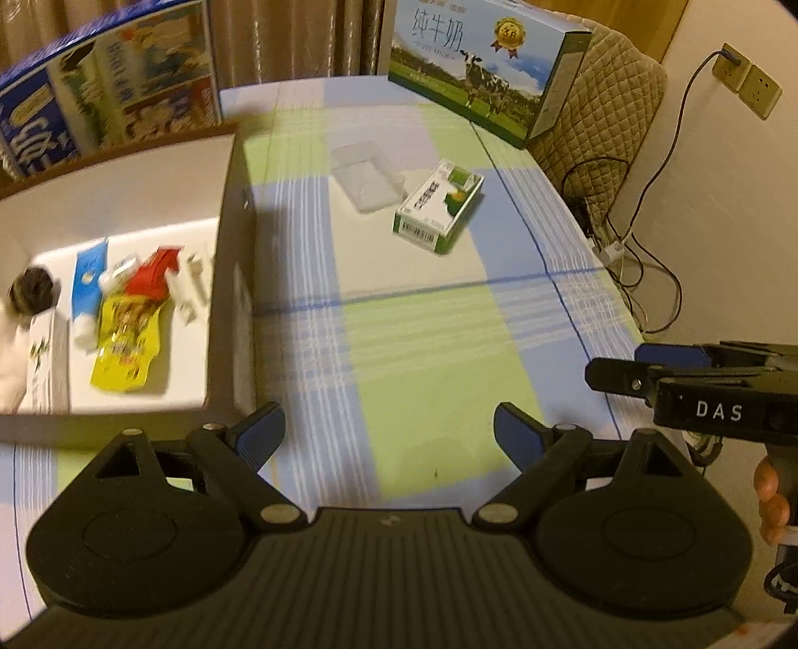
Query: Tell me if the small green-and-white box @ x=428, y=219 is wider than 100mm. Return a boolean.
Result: False
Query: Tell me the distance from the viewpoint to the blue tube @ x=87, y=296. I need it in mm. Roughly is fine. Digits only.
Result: 281
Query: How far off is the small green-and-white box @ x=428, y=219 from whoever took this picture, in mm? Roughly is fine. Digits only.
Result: 350
